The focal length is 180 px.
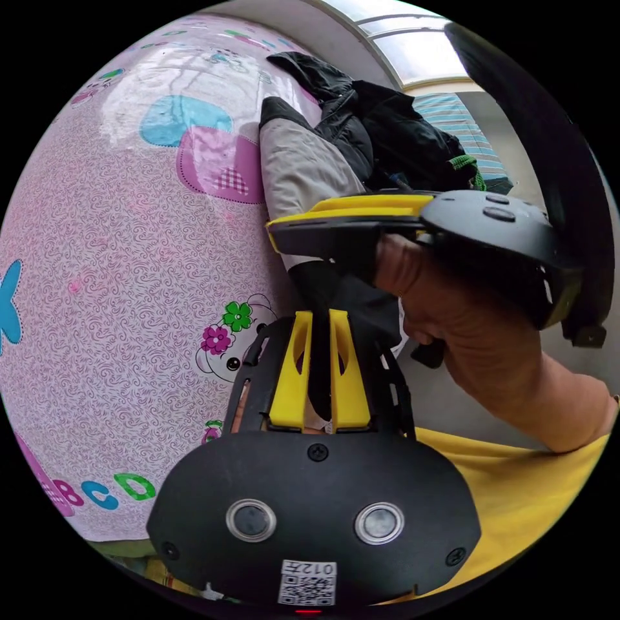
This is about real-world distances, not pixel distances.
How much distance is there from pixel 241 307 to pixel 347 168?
310mm

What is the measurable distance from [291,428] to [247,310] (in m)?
0.168

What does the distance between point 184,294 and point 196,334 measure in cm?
4.1

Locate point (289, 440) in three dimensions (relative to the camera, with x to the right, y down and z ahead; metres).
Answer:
(-0.008, 0.040, 0.049)

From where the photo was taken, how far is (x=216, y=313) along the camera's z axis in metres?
0.178

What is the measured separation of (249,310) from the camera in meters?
0.208

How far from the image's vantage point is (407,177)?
0.481 metres

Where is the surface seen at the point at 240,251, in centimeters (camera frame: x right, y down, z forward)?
(-8.8, -7.6, 19.9)

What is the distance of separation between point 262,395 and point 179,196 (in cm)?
21.8

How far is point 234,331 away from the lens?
0.633 feet

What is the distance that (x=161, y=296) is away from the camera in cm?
13.3

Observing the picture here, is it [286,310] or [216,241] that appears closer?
[216,241]

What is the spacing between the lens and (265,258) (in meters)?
0.226

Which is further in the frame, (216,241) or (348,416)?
(216,241)

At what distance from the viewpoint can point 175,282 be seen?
14.4 cm

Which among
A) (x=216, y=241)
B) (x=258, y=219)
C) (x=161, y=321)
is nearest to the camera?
(x=161, y=321)

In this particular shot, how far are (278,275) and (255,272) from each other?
0.119ft

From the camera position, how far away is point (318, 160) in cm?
21.9

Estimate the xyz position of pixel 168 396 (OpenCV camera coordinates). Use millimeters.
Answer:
(-137, 77, 126)

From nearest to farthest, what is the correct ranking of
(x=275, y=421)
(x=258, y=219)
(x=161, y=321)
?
(x=275, y=421) < (x=161, y=321) < (x=258, y=219)

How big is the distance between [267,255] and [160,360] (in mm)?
176

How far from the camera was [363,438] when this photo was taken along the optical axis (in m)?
0.050
